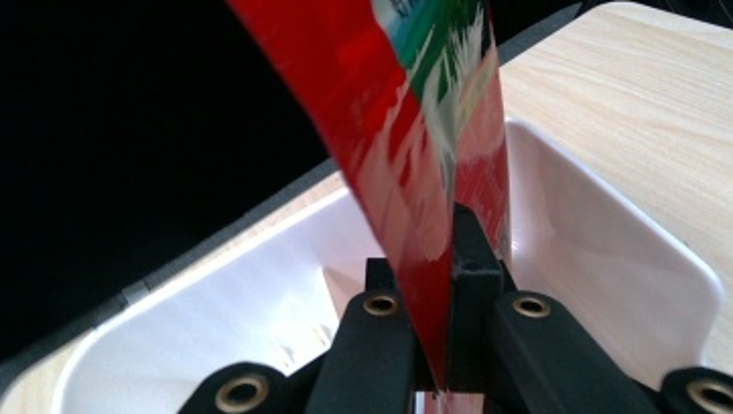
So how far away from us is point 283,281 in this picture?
9.5 inches.
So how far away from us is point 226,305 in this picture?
9.3 inches.
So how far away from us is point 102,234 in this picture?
37.8 inches.
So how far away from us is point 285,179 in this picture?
42.3 inches.
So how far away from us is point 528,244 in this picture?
10.2 inches.
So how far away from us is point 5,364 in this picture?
41.9 inches.
